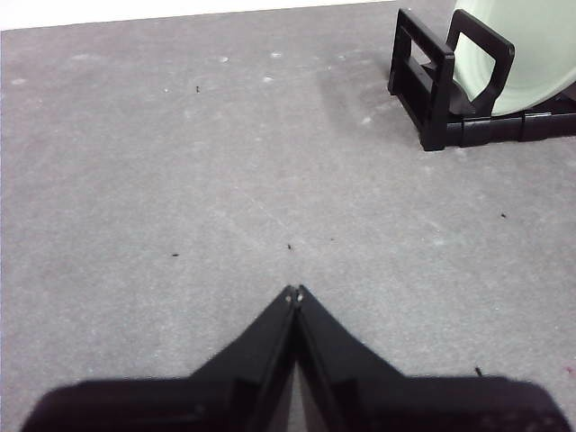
Q: The surface at (37, 21) vs the surface at (160, 209): is the first one farther from the camera? (yes/no)
A: Yes
Q: What depth does the camera see the surface at (38, 159) at?
A: 34.1 centimeters or so.
Q: Tell me the distance between the camera and the surface at (4, 399).
A: Roughly 19.0 centimeters from the viewpoint.
Q: Please tell me the depth of the surface at (159, 159) as seen from the camera.
A: About 33.5 centimeters from the camera.
Q: Checking: how far is the surface at (549, 34) from my camera right now?
A: About 32.1 centimeters from the camera.
Q: How far from the camera would you say the surface at (184, 208) is?
A: It's about 28.8 centimeters away.
